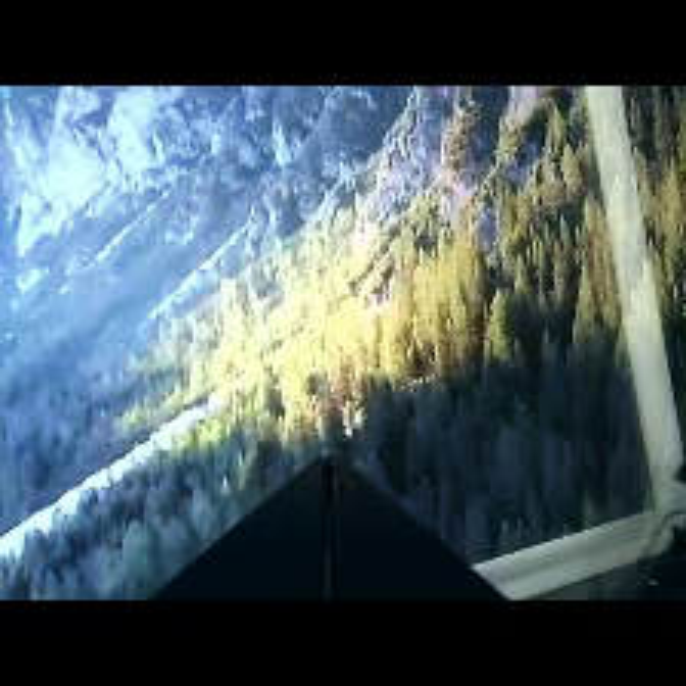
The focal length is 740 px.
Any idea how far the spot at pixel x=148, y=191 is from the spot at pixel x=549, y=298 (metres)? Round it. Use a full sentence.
The actual distance between the spot at pixel x=148, y=191 and the spot at pixel x=549, y=298 is close to 0.13 metres.
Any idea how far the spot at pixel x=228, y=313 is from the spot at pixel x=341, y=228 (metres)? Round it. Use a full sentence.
The actual distance between the spot at pixel x=228, y=313 and the spot at pixel x=341, y=228 is close to 0.04 metres.
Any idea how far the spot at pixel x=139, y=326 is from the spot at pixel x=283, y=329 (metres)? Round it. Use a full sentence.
The actual distance between the spot at pixel x=139, y=326 and the spot at pixel x=283, y=329 is close to 0.04 metres.
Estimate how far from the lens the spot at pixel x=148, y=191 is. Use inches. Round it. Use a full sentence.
The spot at pixel x=148, y=191 sits 9 inches from the camera.
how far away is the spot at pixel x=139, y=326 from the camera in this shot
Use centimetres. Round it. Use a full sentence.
The range from the camera to the spot at pixel x=139, y=326 is 23 centimetres.
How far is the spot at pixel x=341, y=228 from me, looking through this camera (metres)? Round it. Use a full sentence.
Relative to the camera, the spot at pixel x=341, y=228 sits at a depth of 0.23 metres.
